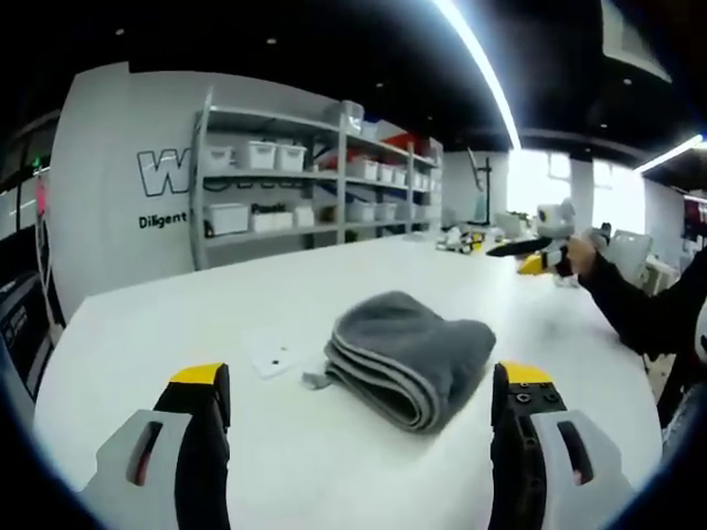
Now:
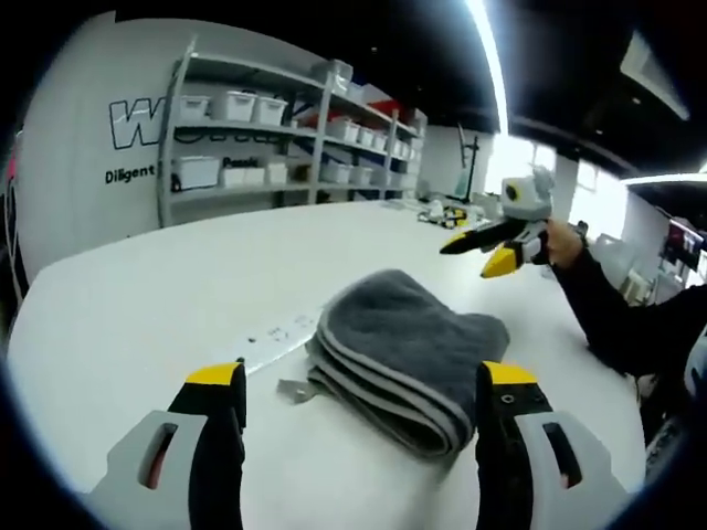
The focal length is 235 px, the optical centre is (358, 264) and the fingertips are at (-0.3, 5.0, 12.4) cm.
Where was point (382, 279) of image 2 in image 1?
[386, 298]
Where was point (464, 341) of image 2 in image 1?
[446, 339]
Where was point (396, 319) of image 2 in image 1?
[393, 325]
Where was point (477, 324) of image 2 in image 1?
[461, 326]
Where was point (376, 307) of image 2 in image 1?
[379, 317]
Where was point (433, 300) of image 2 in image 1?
[426, 311]
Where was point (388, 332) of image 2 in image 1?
[387, 334]
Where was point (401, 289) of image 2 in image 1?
[400, 304]
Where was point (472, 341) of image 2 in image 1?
[453, 338]
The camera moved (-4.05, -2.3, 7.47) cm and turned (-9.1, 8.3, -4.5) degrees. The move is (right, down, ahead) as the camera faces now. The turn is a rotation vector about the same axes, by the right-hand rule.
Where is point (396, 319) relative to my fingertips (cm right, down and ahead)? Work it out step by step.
In image 1: (393, 325)
Lens distortion: small
Corrected for the turn = (393, 325) rotated by (9.1, -8.3, 4.5) degrees = (355, 287)
Shift in x = 355 - 396 = -41 px
Pixels from centre = 355 - 358 = -3 px
Depth = (focal length * move right - pixels from centre * move ahead) / shift = (235 * (-4.05) - (-3) * 7.47) / (-41) = (-951.75 - (-22.41)) / (-41) = -929.34 / (-41) = 22.7 cm
Right of the camera ≈ 3.7 cm
Down from the camera ≈ 5.5 cm
Offset = (right, down, depth) - fingertips = (3.7, 5.5, 22.7) - (-0.3, 5.0, 12.4) = (4.0, 0.5, 10.3) cm
Would closing now pinch that exact spot? no
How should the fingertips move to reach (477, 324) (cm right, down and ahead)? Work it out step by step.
In image 1: (461, 326)
Lens distortion: too large to triangulate
Estimated depth ≈ 21.9 cm
Right of the camera ≈ 12.6 cm
Down from the camera ≈ 6.3 cm
Offset = (right, down, depth) - fingertips = (12.6, 6.3, 21.9) - (-0.3, 5.0, 12.4) = (12.9, 1.3, 9.5) cm
Would closing now pinch that exact spot? no
